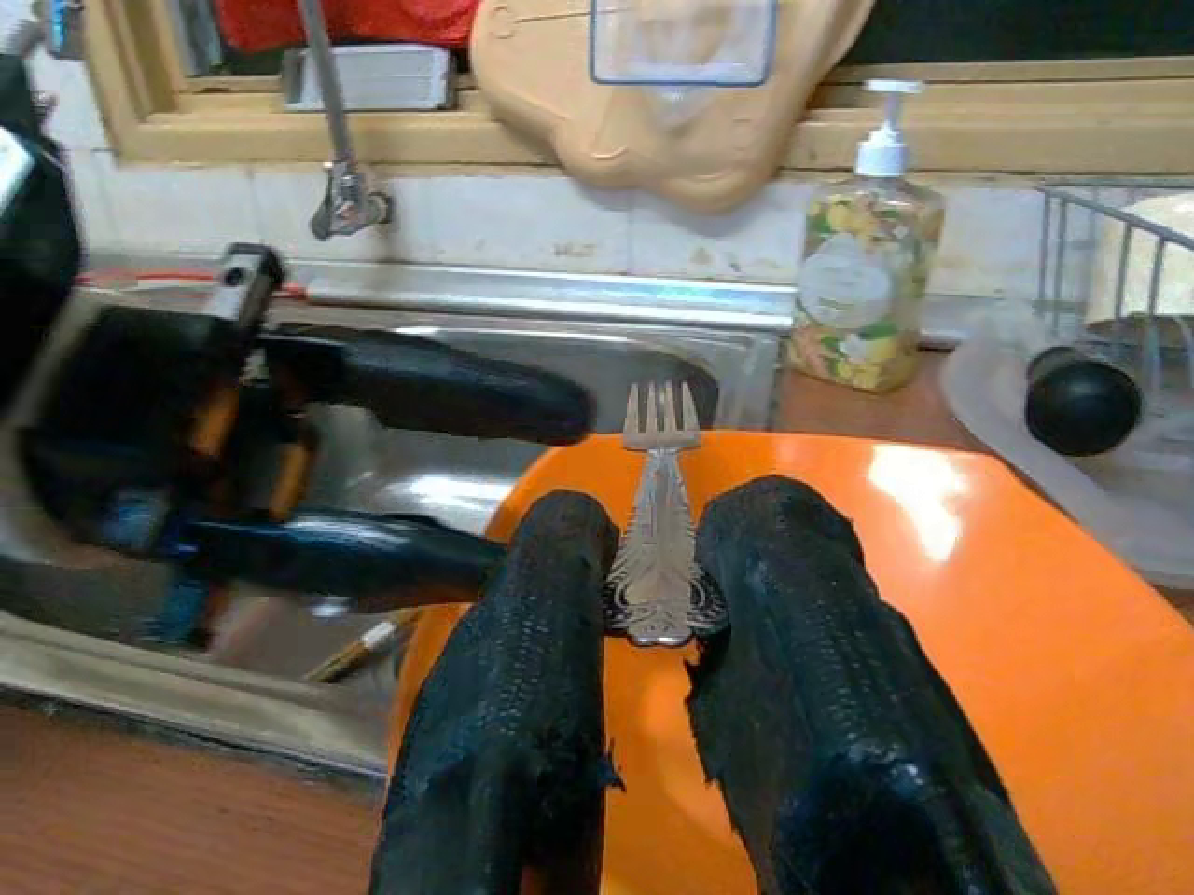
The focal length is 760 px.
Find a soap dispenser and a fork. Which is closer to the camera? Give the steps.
Soap dispenser: pixel (872, 234), depth ≈ 44.5 cm
Fork: pixel (661, 605), depth ≈ 9.1 cm
Comparison: 9.1 < 44.5
Closer to the camera: fork
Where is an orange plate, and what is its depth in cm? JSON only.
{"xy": [1084, 666], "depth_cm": 19.7}
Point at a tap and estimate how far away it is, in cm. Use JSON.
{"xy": [349, 206], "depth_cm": 63.0}
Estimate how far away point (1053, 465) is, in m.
0.350
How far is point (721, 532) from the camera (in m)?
0.088
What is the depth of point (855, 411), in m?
0.454
